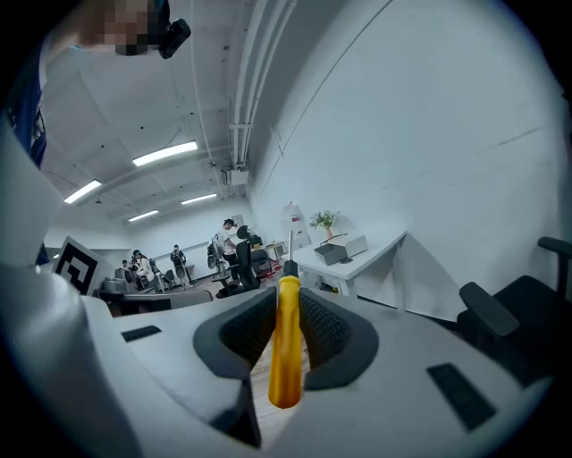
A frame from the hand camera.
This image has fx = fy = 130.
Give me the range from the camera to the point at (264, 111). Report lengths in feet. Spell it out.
seven feet
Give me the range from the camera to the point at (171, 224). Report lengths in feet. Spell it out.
fifteen feet
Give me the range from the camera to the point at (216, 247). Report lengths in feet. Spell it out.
eight feet
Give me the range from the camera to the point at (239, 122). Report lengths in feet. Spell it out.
six feet
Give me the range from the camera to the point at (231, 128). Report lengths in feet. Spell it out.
six feet
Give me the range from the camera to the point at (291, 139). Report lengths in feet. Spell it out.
five feet
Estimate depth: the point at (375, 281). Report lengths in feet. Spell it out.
four feet
